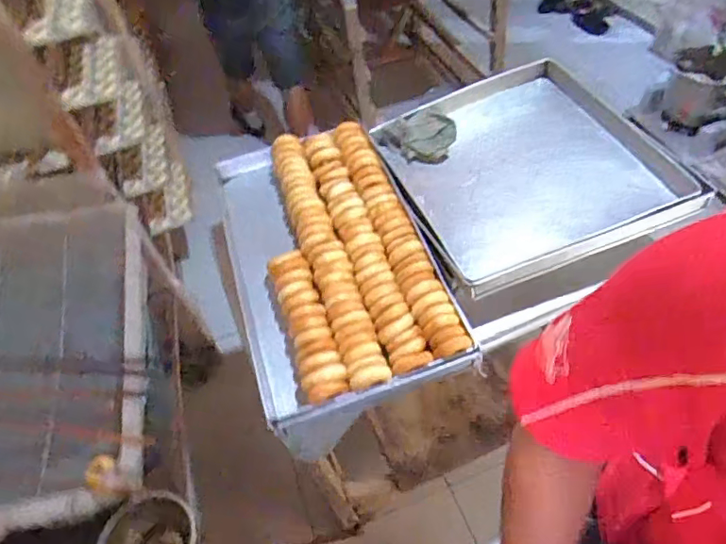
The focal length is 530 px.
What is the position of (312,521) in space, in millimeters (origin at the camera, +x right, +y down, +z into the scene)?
(-140, 694, 1487)

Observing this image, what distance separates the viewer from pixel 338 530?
4.882 feet

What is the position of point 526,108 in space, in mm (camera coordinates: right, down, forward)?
(383, -382, 1241)

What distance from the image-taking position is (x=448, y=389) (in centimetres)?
145.9

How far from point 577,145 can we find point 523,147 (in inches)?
4.47

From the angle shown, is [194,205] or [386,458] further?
[194,205]

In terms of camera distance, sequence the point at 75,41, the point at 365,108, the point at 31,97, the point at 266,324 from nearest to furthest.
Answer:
1. the point at 266,324
2. the point at 31,97
3. the point at 75,41
4. the point at 365,108

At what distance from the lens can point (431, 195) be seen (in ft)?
3.676

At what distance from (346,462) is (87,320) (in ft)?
2.348

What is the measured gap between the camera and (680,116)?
2.097 meters

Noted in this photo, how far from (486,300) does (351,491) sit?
65.3 cm

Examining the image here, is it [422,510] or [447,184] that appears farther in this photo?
[422,510]

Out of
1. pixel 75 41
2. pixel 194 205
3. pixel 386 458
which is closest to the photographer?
pixel 386 458

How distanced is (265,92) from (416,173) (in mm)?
1766

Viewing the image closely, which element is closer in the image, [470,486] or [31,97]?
[31,97]

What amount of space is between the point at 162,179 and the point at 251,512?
1.227 m

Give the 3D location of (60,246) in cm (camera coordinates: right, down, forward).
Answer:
(-62.9, -5.3, 112.5)

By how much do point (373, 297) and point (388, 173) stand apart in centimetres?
32.0

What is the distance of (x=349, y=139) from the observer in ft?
3.986

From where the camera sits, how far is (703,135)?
2.057 meters

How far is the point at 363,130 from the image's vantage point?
123.3 centimetres

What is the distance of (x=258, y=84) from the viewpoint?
2.617 metres

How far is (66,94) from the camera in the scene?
1.562m
